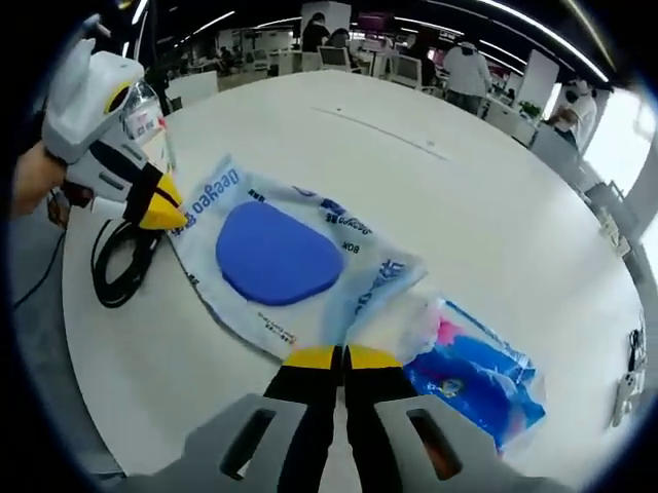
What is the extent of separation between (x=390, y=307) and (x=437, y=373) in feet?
0.183

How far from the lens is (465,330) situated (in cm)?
13.9

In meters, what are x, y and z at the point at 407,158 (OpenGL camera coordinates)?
(0.098, 0.130, -0.279)

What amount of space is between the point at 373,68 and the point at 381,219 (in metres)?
3.675

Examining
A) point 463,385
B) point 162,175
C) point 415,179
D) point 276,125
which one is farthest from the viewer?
point 276,125

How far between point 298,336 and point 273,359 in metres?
0.024

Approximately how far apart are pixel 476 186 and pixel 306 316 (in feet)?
0.963

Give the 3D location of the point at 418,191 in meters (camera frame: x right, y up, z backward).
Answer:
(0.094, 0.068, -0.235)

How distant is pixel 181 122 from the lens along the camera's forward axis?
0.361 m

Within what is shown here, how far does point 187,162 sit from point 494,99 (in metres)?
3.038

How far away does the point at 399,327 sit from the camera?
0.132 m

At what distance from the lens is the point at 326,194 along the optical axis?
216mm

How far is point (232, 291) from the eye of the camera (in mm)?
140

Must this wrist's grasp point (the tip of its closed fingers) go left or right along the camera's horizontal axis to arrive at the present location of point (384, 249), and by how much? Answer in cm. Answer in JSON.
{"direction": "right", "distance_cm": 2.1}

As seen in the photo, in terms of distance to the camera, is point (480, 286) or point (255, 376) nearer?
point (255, 376)

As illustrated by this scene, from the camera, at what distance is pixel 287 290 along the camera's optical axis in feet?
0.463

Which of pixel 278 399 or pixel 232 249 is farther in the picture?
pixel 232 249

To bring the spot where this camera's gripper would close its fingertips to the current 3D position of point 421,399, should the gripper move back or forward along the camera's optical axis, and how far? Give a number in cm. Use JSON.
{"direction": "back", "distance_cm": 7.0}

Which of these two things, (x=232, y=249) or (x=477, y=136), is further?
(x=477, y=136)

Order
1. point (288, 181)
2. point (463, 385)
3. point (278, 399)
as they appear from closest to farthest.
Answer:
point (278, 399) < point (463, 385) < point (288, 181)

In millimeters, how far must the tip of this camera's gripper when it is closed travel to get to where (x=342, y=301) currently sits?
27

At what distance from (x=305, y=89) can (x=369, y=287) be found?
601 millimetres

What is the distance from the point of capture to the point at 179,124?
353 mm

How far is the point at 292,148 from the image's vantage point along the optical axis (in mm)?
269

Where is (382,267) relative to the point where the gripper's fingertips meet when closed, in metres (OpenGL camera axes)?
(0.019, 0.043, -0.020)

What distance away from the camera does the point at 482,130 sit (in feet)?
1.549

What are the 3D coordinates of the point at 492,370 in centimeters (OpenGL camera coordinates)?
(11.5, -9.0, -11.2)
